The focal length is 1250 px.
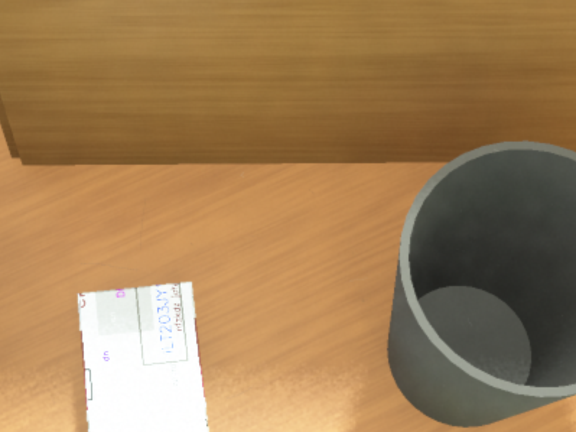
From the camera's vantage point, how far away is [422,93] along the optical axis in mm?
482

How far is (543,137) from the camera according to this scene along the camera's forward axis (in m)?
0.53

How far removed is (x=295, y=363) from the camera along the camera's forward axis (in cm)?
51.1

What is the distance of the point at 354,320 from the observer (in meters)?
0.52

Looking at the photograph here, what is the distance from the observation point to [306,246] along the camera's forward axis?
1.736 feet

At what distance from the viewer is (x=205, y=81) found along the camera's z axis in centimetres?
46.6

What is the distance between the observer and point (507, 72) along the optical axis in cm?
46.9

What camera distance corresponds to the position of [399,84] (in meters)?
0.47

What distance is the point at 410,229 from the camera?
1.352 ft
